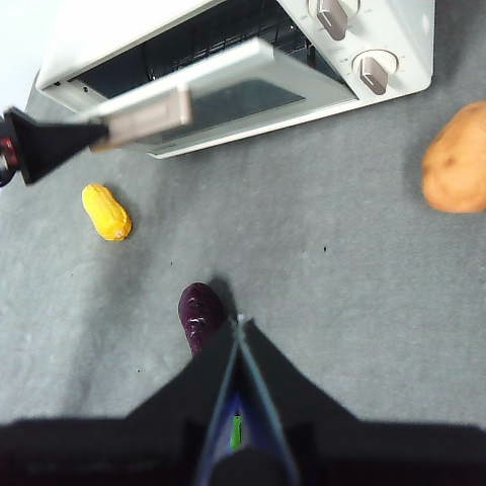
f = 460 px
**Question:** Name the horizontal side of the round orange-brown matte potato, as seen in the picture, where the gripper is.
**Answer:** left

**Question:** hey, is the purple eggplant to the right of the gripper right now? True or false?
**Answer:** false

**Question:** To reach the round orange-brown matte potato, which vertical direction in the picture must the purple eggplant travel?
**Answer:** up

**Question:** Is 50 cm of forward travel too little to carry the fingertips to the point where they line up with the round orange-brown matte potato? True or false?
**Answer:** false

